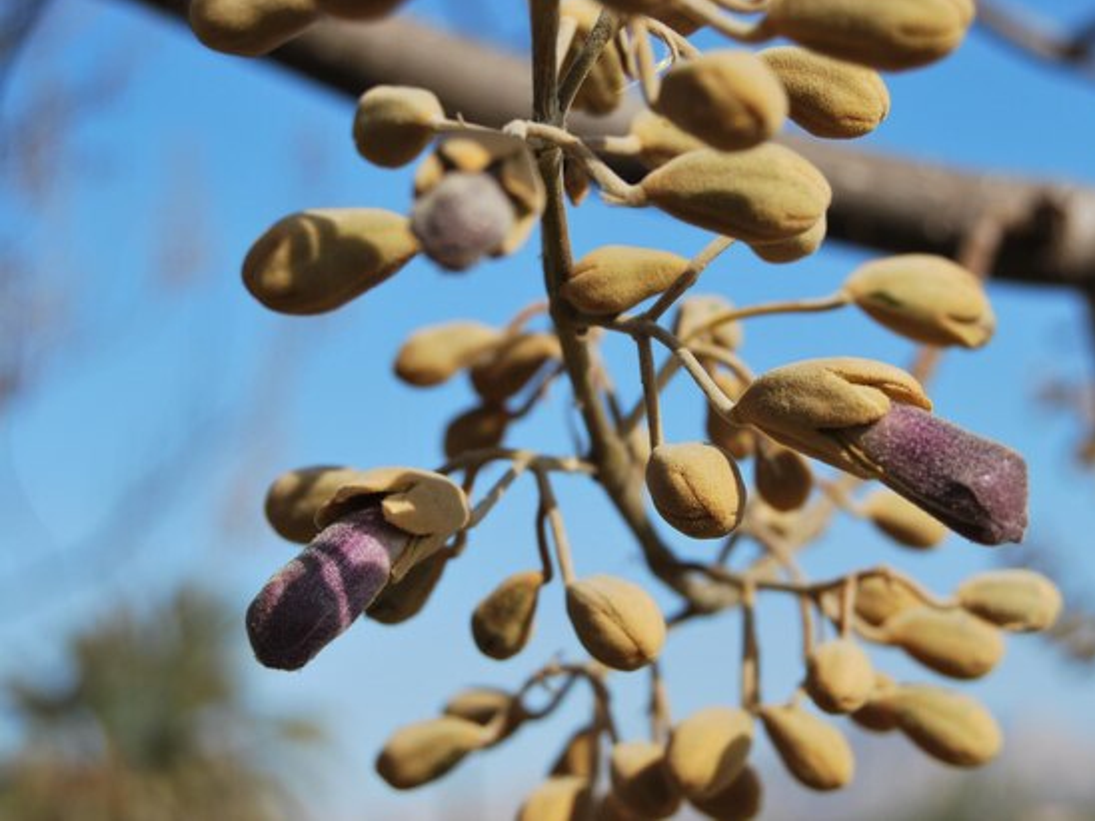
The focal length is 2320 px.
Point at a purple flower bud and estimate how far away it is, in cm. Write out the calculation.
Position in the image: (948, 472)
Edges: (836, 430), (1028, 518)
Apparent size = sqrt((1028 - 836)^2 + (518 - 430)^2) = 211 px
Physical size: about 1.8 cm
Distance = focal length * physical size / apparent size = 2320 * 1.8 / 211 = 19.8 cm
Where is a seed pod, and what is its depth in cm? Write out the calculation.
Position in the image: (742, 192)
Edges: (640, 184), (830, 198)
Apparent size = sqrt((830 - 640)^2 + (198 - 184)^2) = 191 px
Physical size: about 1.7 cm
Distance = focal length * physical size / apparent size = 2320 * 1.7 / 191 = 20.6 cm
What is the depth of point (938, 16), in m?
0.190
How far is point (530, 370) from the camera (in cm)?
26.6
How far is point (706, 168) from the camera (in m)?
0.207
